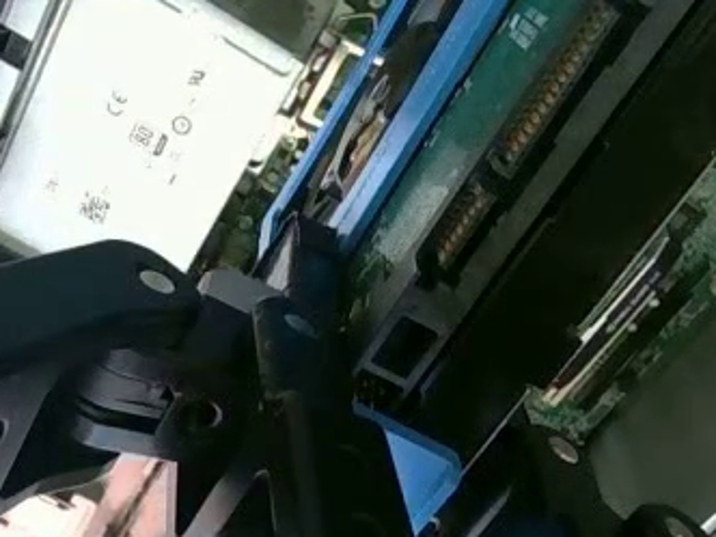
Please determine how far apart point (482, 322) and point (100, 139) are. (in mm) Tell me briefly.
Point (482, 322) and point (100, 139) sit about 218 millimetres from each other.
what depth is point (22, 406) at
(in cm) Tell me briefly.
Measured from the camera, point (22, 406) is 9.6 centimetres away.
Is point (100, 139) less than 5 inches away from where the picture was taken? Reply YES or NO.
NO.
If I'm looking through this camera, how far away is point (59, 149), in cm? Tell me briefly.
The depth of point (59, 149) is 30.6 centimetres.
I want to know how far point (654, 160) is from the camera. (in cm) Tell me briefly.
From the lens, point (654, 160) is about 11.2 centimetres away.
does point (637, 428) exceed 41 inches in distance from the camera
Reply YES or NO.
NO.
